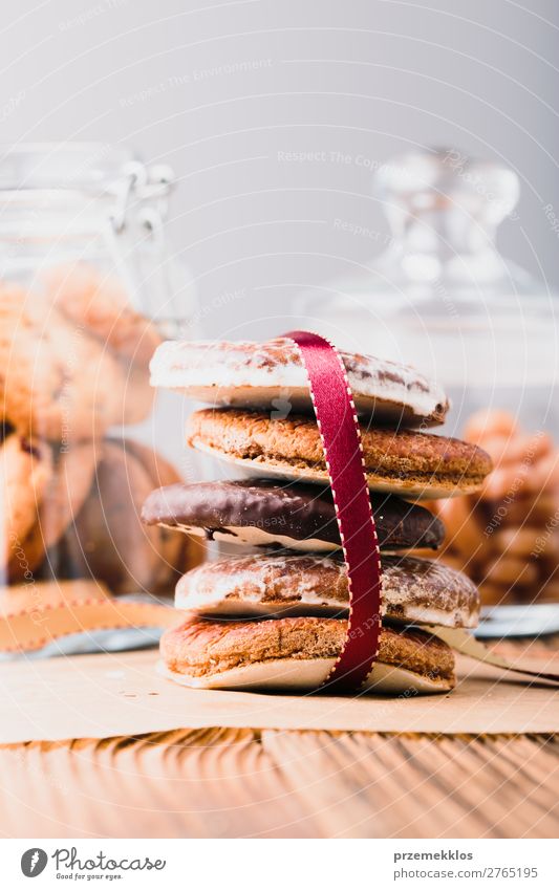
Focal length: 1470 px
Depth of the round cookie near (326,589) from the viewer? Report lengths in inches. about 14.2 in
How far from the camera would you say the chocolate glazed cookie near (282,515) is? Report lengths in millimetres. about 355 mm
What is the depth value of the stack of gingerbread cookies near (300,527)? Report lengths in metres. about 0.357 m
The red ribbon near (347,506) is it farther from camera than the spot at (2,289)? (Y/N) N
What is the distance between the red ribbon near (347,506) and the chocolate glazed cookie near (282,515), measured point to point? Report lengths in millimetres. about 16 mm
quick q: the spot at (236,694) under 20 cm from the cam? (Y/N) N
